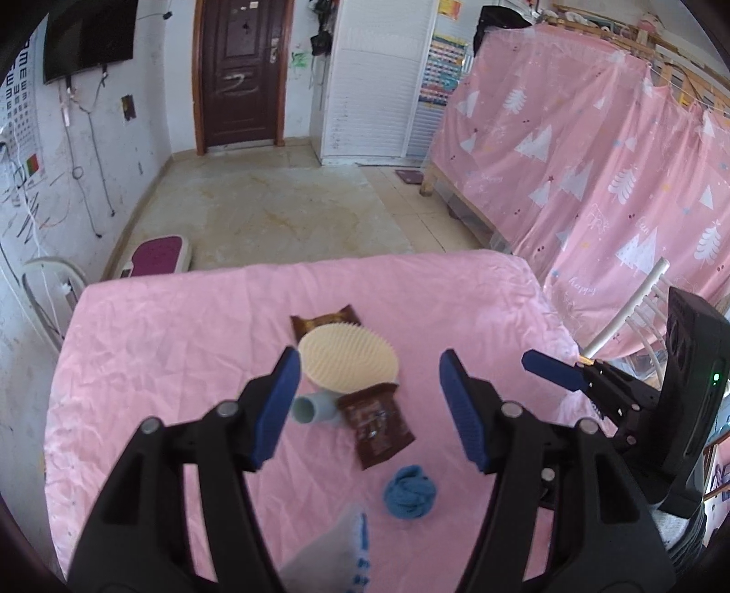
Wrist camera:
the point at column 501, row 184 camera distance:
137cm
the point at column 377, row 150 depth from viewpoint:
227cm
the point at column 450, row 246 farther than the point at column 488, row 497 by:
152cm
sensor-to-point at column 165, row 348 distance:
19cm
measured distance the point at column 450, row 246 to the point at column 488, row 497:
163cm
measured depth of the point at column 443, row 146:
170cm
spatial distance the point at column 165, row 348 to the point at column 460, row 241:
175cm
distance the point at column 501, row 184 to the point at column 377, row 150:
129cm
